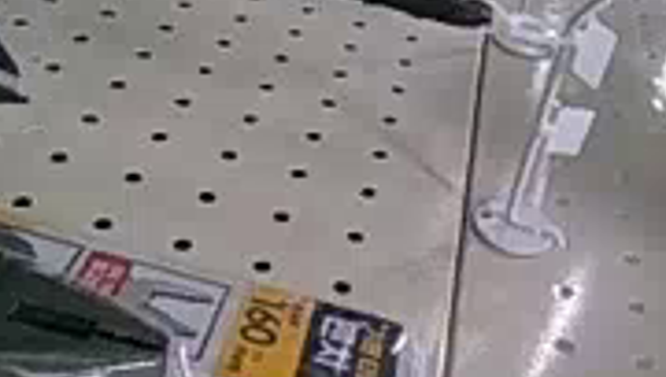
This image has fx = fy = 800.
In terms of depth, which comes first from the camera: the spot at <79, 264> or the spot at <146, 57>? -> spot at <79, 264>
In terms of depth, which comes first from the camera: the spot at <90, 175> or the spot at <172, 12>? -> spot at <90, 175>
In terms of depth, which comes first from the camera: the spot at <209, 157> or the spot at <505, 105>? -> spot at <209, 157>
